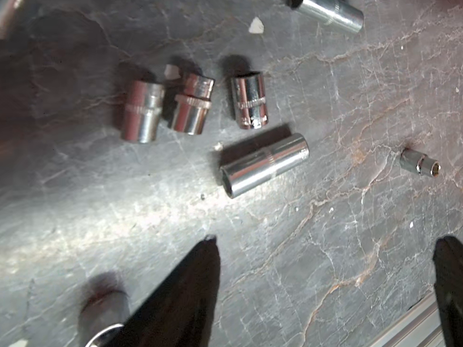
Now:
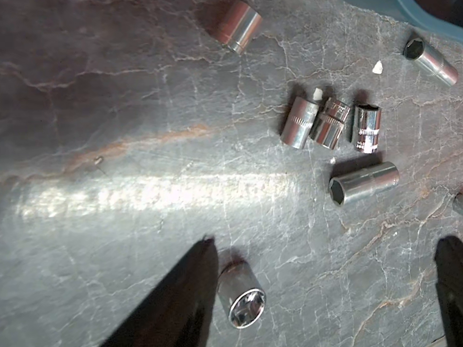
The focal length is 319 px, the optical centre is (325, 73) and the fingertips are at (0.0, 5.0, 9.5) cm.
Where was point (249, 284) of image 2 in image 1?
[111, 321]
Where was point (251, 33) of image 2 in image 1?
[20, 8]
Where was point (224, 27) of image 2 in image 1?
out of view
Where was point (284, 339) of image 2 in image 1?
out of view
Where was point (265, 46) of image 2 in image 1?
[65, 23]
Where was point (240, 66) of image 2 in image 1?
[29, 55]
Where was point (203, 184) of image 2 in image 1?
[14, 214]
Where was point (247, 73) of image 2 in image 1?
[45, 63]
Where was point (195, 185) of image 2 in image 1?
[0, 218]
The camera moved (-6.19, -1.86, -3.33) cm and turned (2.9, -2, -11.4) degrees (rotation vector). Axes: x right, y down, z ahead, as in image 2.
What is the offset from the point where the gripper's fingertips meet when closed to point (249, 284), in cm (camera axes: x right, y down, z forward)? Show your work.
Same point in image 1: (111, 321)
Lens distortion: small
With the camera's turn undone = (111, 321) rotated by (-2.9, 2, 11.4) degrees = (73, 293)
Shift in x = 73 − 249 = -176 px
Pixels from centre = 73 − 325 = -252 px
Depth = (focal length × move right − pixels from centre × move ahead) / shift = (319 × (-6.19) − (-252) × (-3.33)) / (-176) = (-1974.61 − 839.16) / (-176) = -2813.77 / (-176) = 16.0 cm
Right of the camera ≈ -3.8 cm
Down from the camera ≈ 10.0 cm
Offset = (right, down, depth) − fingertips = (-3.8, 10.0, 16.0) − (0.0, 5.0, 9.5) = (-3.8, 5.0, 6.5) cm
Between the fingers? no
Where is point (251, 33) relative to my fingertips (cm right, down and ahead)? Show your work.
Same point in image 1: (20, 8)
Lens distortion: small
With the camera's turn undone = (20, 8) rotated by (-2.9, 2, 11.4) degrees = (61, -29)
Shift in x = 61 − 251 = -190 px
Pixels from centre = 61 − 325 = -264 px
Depth = (focal length × move right − pixels from centre × move ahead) / shift = (319 × (-6.19) − (-264) × (-3.33)) / (-190) = (-1974.61 − 879.12) / (-190) = -2853.73 / (-190) = 15.0 cm
Right of the camera = (x − centre x) × depth / focal length = (251 − 325) × 15.0 / 319 = -3.5 cm
Down from the camera = (y − centre y) × depth / focal length = (33 − 73) × 15.0 / 319 = -1.9 cm
Offset = (right, down, depth) − fingertips = (-3.5, -1.9, 15.0) − (0.0, 5.0, 9.5) = (-3.5, -6.9, 5.5) cm
Between the fingers? no
